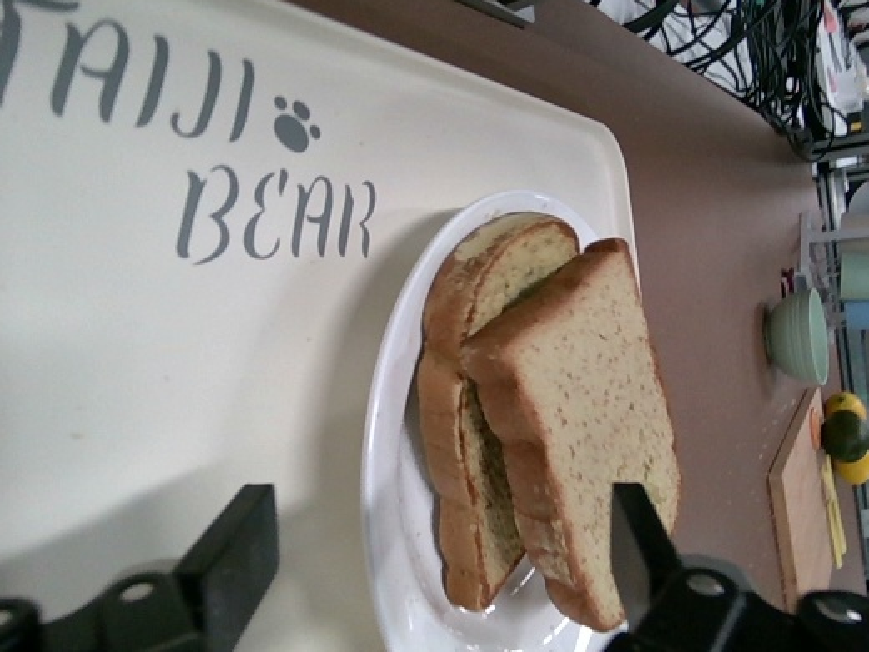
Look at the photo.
Is the plate at (416, 614) rightward of where the gripper currently is? (Y/N)
Answer:
N
gripper pushed 3.3 centimetres where it points... still short of the plate at (416, 614)? (Y/N)
Answer:
Y
